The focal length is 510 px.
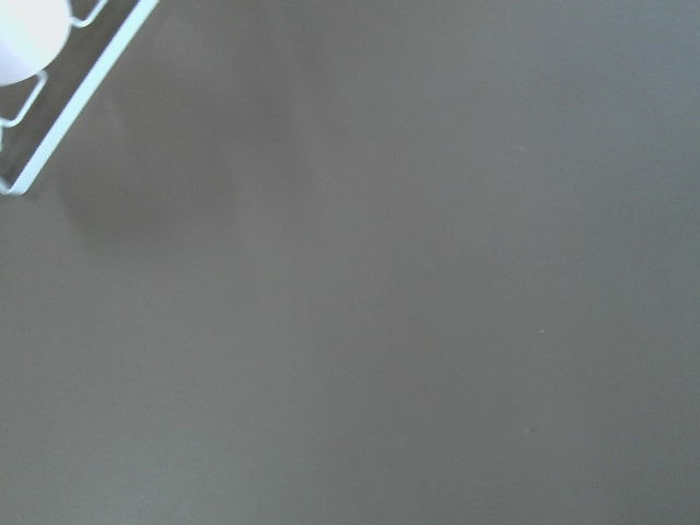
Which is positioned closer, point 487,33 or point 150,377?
point 487,33

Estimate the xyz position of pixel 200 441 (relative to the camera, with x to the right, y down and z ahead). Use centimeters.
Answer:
(-9.9, 11.6, 33.6)

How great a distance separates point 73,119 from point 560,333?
340 mm

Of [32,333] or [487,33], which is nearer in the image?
[487,33]

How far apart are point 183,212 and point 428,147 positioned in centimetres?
16.1

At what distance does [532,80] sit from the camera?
31.4cm

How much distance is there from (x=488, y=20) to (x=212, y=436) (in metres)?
0.32

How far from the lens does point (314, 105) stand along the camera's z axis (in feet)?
1.04

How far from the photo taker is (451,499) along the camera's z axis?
33.2 cm

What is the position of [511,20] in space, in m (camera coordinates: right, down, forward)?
(0.098, -0.150, 0.311)

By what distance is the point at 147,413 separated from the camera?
335mm

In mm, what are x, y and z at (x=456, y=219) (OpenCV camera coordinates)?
(67, -29, 322)

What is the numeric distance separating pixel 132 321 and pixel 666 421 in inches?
13.80

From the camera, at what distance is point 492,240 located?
32.3 centimetres

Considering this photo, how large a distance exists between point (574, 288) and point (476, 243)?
0.226ft

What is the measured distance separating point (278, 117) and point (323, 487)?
241 millimetres

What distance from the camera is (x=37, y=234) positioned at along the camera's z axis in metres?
0.33

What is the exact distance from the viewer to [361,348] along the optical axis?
1.070 ft

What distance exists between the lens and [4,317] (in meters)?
0.33

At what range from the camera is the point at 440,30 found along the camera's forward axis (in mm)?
312
